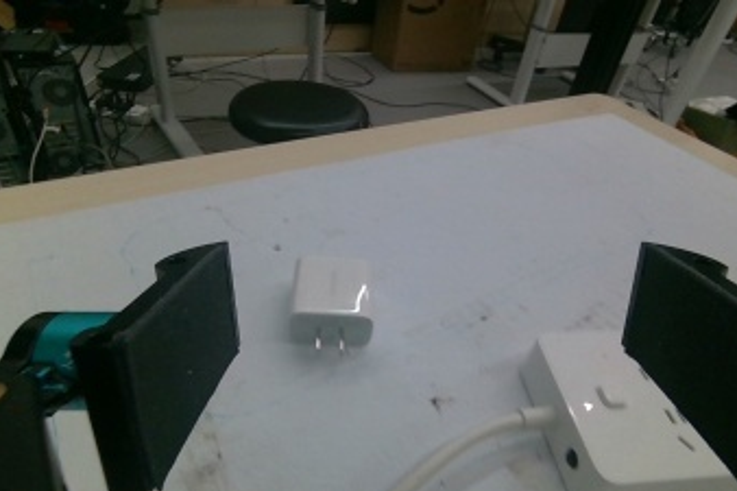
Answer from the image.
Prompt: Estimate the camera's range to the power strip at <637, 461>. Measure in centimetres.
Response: Approx. 21.4 centimetres

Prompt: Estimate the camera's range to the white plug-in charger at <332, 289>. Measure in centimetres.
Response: Approx. 27.3 centimetres

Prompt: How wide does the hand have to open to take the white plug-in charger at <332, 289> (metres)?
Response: Approx. 0.042 metres

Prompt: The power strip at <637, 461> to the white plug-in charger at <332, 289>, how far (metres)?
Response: Approx. 0.174 metres

